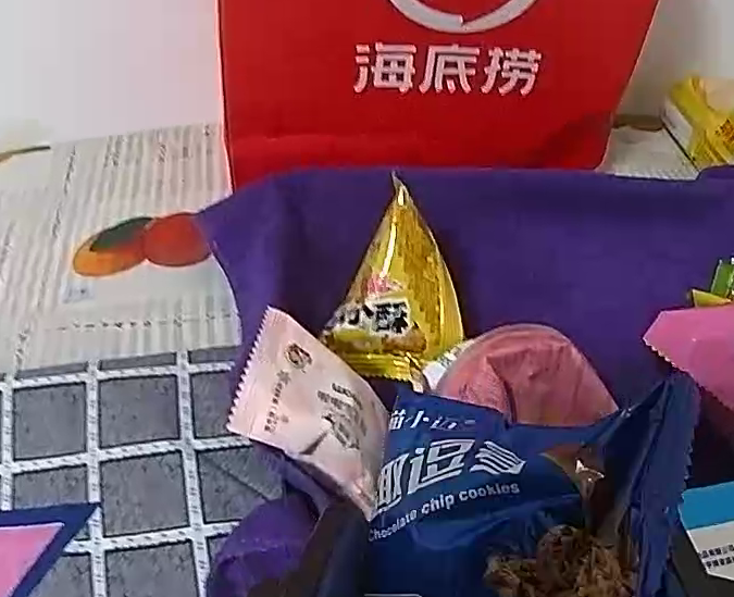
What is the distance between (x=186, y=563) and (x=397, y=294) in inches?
5.36

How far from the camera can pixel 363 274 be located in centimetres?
28.4

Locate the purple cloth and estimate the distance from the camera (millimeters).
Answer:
(565, 227), 359 millimeters

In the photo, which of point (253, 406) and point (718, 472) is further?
point (718, 472)

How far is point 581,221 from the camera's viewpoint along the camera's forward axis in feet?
1.178

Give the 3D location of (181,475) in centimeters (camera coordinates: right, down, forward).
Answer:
(-7.7, 6.9, 25.6)

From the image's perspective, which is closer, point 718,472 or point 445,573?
point 445,573

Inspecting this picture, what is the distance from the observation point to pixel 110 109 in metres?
0.421

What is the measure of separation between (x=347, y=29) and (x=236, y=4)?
5.5 cm

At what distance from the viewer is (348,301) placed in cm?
29.0

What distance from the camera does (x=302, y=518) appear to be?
0.667 ft

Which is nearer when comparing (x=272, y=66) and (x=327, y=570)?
(x=327, y=570)

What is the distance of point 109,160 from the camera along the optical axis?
1.348 ft

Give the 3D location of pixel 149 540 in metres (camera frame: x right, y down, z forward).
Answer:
(-0.087, 0.090, 0.237)

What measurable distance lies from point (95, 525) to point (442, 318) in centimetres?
16.7

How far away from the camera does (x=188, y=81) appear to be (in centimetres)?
42.2

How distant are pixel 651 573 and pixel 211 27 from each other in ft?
1.341

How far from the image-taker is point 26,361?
0.290 m
